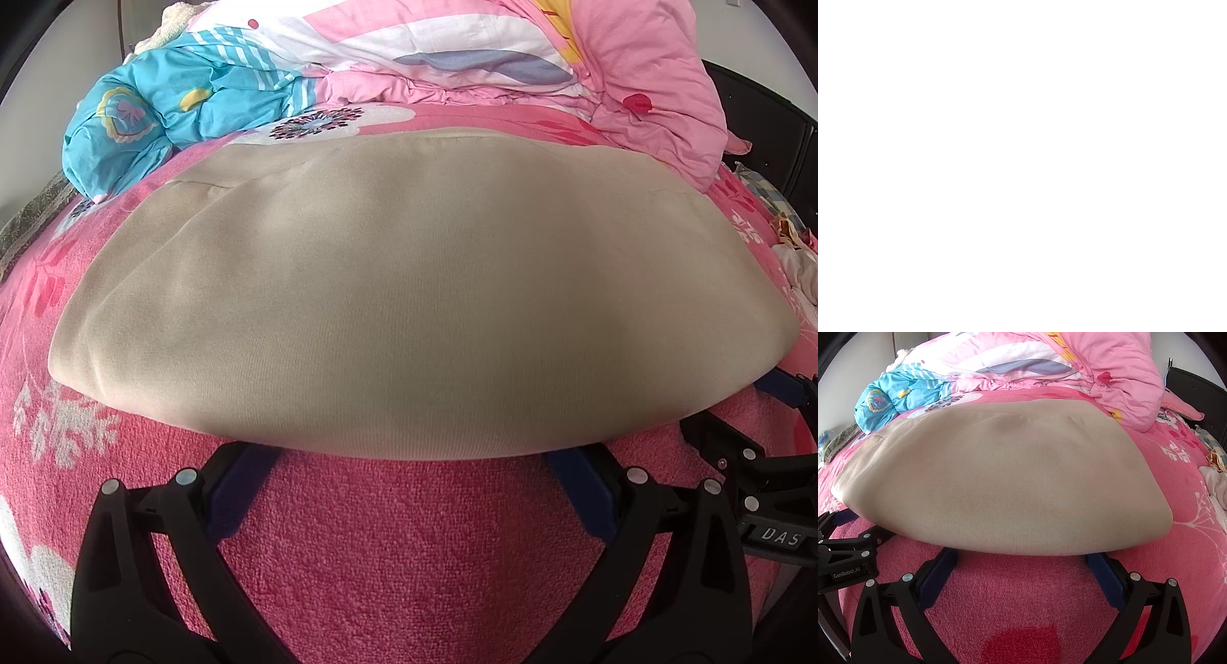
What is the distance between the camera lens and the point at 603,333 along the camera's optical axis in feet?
0.250

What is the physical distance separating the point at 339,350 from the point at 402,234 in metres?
0.043

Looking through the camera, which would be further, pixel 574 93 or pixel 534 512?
pixel 574 93

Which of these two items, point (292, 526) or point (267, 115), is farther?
point (267, 115)

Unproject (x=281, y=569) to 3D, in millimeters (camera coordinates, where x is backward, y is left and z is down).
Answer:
(-68, 39, 71)

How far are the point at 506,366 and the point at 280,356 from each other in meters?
0.056

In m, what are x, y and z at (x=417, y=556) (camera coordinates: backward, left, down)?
(-0.075, -0.001, 0.065)

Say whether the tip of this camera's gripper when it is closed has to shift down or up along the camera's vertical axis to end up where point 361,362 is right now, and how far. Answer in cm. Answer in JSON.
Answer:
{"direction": "up", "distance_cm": 2.7}

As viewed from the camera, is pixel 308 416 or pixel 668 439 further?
pixel 668 439

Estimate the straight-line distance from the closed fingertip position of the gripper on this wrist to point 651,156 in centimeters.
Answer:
47.9

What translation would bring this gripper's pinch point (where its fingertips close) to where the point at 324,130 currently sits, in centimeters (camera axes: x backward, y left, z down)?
(-16.3, 10.0, -26.1)

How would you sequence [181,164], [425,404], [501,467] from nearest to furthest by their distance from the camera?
[425,404]
[501,467]
[181,164]

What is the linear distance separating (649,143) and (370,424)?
51.0 cm

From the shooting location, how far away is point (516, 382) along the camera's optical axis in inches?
2.79

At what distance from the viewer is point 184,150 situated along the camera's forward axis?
32.1 cm

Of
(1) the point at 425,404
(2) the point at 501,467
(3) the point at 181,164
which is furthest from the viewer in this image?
(3) the point at 181,164

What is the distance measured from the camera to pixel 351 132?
11.01 inches

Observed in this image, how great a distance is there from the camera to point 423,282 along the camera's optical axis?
0.280ft

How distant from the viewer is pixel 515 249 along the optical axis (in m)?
0.091

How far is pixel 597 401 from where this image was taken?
0.226 ft

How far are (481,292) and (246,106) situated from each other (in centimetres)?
46.9

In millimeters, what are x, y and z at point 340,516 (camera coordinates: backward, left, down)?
(-81, 22, 55)

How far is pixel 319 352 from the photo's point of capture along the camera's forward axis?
76 millimetres

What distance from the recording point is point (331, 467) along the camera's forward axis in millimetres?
90

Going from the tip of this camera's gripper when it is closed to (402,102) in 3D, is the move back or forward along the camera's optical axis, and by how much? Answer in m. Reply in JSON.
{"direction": "forward", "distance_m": 0.259}

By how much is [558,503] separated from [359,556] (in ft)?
0.210

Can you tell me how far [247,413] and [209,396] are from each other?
0.013 meters
